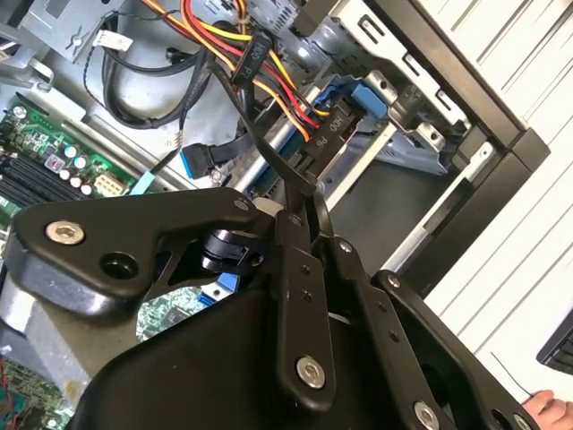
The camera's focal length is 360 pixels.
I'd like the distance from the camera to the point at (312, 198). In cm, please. Approximately 14.3 cm
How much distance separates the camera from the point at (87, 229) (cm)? Approximately 7.2 cm
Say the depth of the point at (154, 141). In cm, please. Approximately 29.7 cm
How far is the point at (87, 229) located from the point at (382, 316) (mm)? Approximately 71 mm
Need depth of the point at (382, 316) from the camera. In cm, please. Approximately 8.9 cm
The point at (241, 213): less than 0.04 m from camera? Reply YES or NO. NO
